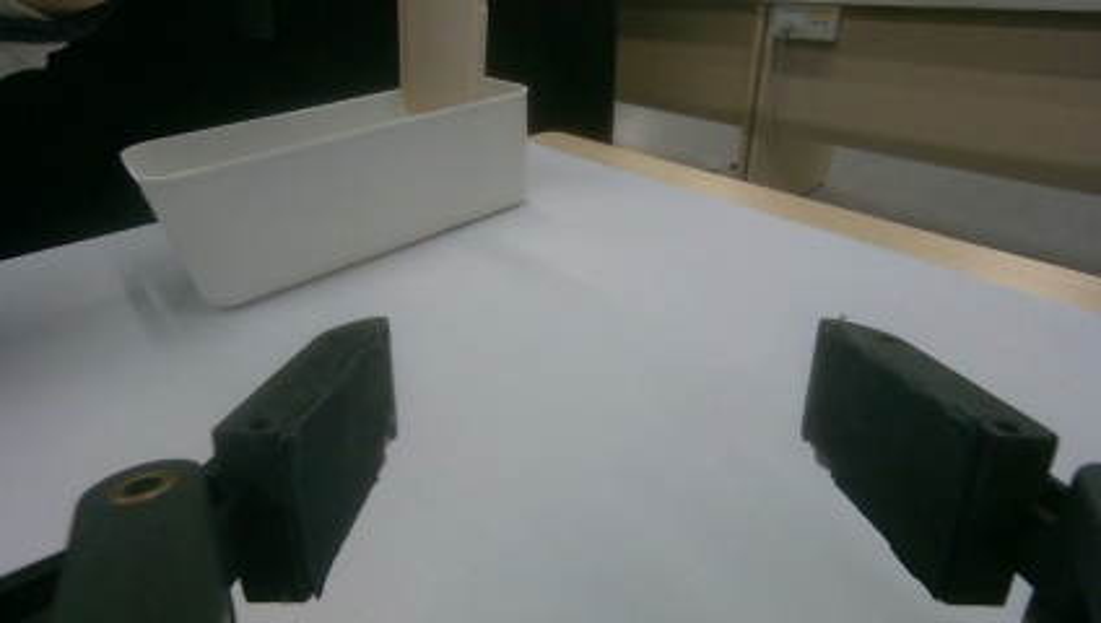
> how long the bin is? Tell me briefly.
The longest side of the bin is approximately 25.7 cm.
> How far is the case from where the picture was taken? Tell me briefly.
From where the picture was taken, the case is about 44.6 cm away.
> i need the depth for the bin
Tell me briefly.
The camera is separated from the bin by 37.7 cm.
